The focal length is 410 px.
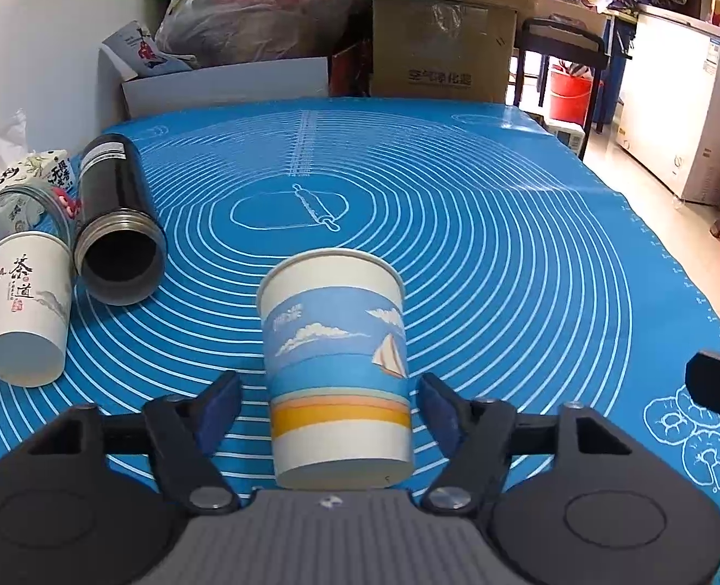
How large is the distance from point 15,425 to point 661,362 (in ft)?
1.266

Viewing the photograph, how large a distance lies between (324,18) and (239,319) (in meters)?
0.595

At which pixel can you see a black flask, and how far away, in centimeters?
(113, 221), 20.5 centimeters

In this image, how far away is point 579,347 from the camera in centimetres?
21.3

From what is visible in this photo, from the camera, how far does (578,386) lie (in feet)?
0.631

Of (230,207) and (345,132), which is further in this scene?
(345,132)

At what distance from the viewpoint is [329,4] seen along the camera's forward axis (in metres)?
0.564

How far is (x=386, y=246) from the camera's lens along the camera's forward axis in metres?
0.283

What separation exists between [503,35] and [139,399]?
695 mm

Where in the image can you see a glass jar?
[22,211]

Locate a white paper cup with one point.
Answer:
[26, 313]

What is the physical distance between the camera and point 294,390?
12.8 cm

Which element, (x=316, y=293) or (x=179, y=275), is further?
(x=179, y=275)

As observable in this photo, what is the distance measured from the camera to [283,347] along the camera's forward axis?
5.40 inches

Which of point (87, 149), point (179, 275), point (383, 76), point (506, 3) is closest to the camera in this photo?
point (179, 275)

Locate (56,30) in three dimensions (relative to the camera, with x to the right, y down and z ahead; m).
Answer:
(-0.418, -0.367, 0.356)

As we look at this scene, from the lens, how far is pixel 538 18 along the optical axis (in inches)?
21.83

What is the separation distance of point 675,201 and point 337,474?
1929 millimetres

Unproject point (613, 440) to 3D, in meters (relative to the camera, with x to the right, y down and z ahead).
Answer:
(0.058, 0.034, 0.075)

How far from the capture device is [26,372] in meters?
0.168
